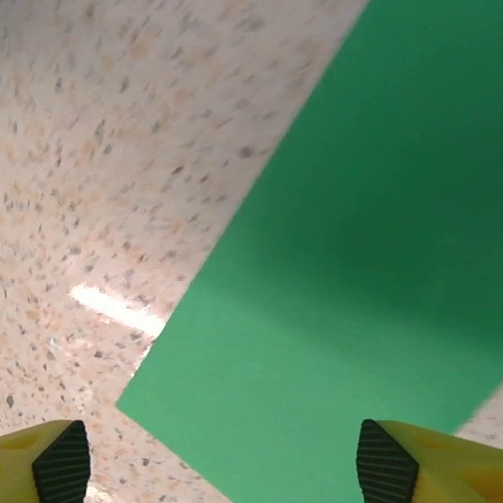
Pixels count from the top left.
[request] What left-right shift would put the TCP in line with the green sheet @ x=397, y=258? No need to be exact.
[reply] My estimate is 0.05 m right.
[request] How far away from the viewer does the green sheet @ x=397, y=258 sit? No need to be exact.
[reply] About 0.13 m.
